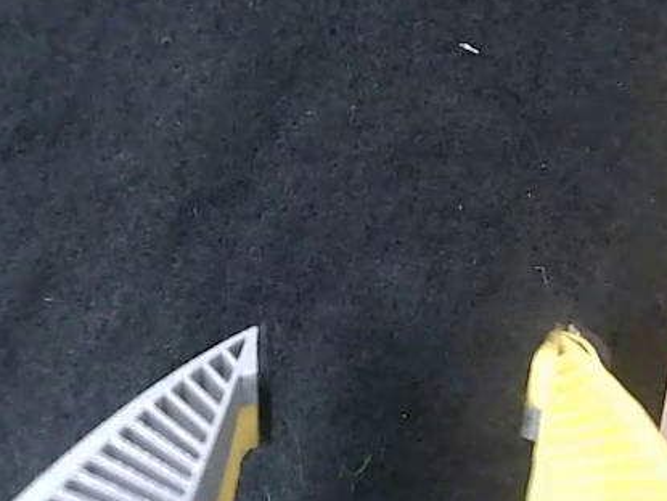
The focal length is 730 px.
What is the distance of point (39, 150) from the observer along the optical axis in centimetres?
16.1

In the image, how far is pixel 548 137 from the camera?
0.16 meters

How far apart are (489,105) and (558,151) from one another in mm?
18

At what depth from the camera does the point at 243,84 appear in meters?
0.16

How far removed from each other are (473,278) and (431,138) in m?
0.03

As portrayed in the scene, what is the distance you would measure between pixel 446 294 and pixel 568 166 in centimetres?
3.8

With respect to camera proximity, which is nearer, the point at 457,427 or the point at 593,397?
the point at 593,397

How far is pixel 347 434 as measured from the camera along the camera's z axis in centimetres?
14.7

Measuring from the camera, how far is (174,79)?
0.534 ft

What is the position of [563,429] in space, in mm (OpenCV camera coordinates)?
(36, 28, 117)

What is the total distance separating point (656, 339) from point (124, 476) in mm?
107

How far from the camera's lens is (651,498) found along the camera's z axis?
99mm

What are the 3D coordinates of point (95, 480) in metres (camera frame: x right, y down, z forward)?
(-0.029, 0.028, 0.089)

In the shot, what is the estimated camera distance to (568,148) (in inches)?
6.16

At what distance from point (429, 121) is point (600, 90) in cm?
3.7

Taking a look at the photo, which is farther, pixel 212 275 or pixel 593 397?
pixel 212 275

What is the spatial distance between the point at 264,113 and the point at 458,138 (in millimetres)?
43

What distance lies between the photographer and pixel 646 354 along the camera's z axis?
0.485 feet

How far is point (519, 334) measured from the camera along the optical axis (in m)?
0.15

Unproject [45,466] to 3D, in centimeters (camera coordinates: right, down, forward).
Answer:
(-5.8, 4.4, 14.7)
